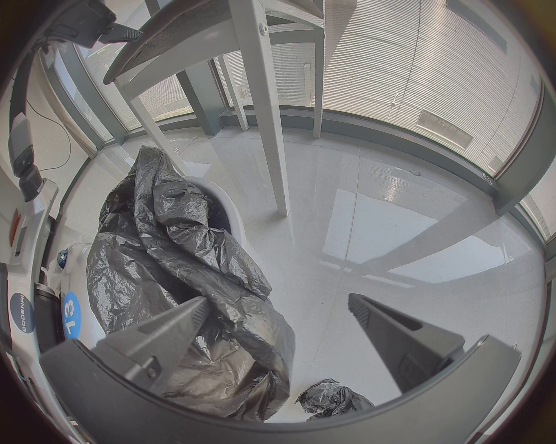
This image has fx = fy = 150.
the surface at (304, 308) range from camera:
29.6 cm
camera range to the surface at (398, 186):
39.1 cm
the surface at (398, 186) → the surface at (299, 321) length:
48.9 cm
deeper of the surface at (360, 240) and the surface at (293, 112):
the surface at (293, 112)
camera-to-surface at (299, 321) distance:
28.4 cm
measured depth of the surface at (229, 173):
50.7 cm
